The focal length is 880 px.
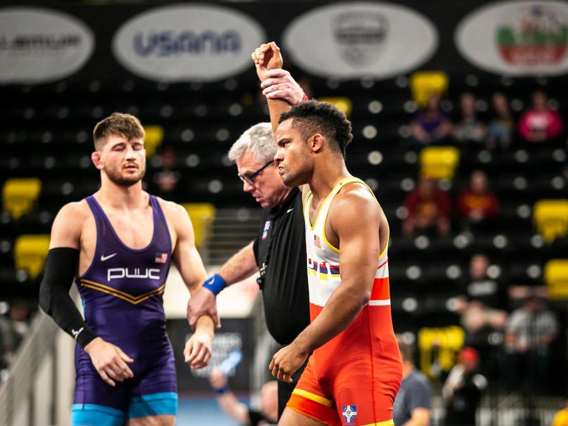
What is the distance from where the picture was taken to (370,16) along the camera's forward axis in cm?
1583

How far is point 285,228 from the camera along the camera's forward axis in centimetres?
421

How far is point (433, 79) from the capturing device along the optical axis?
1552 centimetres

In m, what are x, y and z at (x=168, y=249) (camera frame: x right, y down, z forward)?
(-0.59, 0.18, 4.47)

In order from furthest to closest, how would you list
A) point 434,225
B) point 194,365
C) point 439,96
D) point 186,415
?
point 439,96
point 434,225
point 186,415
point 194,365

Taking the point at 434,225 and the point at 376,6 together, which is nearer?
the point at 434,225

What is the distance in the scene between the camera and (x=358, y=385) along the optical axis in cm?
352

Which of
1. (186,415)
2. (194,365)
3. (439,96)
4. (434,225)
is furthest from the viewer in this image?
(439,96)

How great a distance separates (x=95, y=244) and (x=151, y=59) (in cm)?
1228

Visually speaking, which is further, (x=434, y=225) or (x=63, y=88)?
(x=63, y=88)

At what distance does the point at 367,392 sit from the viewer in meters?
3.51

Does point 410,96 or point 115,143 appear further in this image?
point 410,96

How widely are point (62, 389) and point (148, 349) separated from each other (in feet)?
13.6

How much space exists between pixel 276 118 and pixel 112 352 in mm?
1326

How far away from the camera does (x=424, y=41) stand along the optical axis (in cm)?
1570

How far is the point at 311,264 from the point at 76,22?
13.5 m

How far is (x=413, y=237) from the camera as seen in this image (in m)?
12.3

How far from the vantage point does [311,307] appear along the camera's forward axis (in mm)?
3798

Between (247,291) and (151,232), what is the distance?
7.02 metres

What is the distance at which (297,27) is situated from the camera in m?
15.9

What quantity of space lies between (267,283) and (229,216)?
869 centimetres

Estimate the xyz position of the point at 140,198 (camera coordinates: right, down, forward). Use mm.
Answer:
(-738, -74, 4536)

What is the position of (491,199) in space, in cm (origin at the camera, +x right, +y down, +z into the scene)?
(306, -20, 1298)
